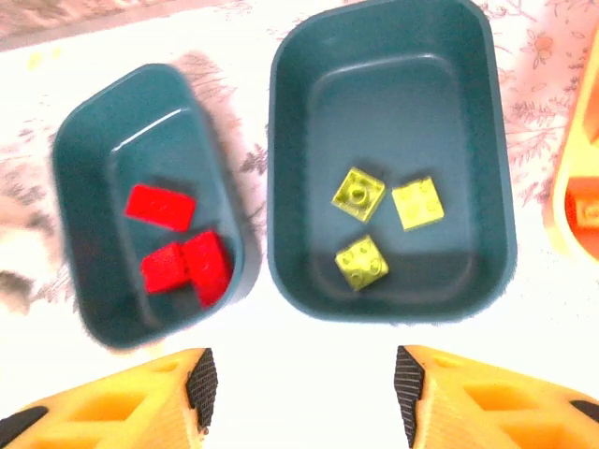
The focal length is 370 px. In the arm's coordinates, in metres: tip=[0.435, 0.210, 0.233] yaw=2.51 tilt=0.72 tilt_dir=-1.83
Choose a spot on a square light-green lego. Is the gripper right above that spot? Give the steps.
Square light-green lego: at (362, 266)
Spot straight below the gripper: (376, 327)
Gap right in the picture ≈ -0.012 m
Gap up in the picture ≈ 0.044 m
Picture right, in the arm's axes = (cos(yaw), sin(yaw)) = (cos(2.51), sin(2.51)) = (-0.807, 0.590)
Picture up, in the arm's axes = (-sin(yaw), cos(yaw)) = (-0.590, -0.807)
Move = gap right × picture right + gap up × picture up = -0.012 × (-0.807, 0.590) + 0.044 × (-0.590, -0.807) = (-0.016, -0.043) m
Goal = tip + move = (0.435, 0.210) + (-0.016, -0.043) = (0.419, 0.167) m
Distance to move = √((-0.016)² + (-0.043)²) = 0.046 m
Lined up (within 0.02 m)? 0.046 ≥ 0.02, so no
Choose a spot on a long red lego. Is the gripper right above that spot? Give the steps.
Long red lego: at (159, 206)
Spot straight below the gripper: (376, 327)
Gap right in the picture ≈ -0.204 m
Gap up in the picture ≈ 0.111 m
Picture right, in the arm's axes = (cos(yaw), sin(yaw)) = (cos(2.51), sin(2.51)) = (-0.807, 0.590)
Picture up, in the arm's axes = (-sin(yaw), cos(yaw)) = (-0.590, -0.807)
Move = gap right × picture right + gap up × picture up = -0.204 × (-0.807, 0.590) + 0.111 × (-0.590, -0.807) = (0.099, -0.210) m
Goal = tip + move = (0.435, 0.210) + (0.099, -0.210) = (0.534, 0.000) m
Distance to move = √(0.099² + (-0.210)²) = 0.232 m
Lined up (within 0.02 m)? 0.232 ≥ 0.02, so no
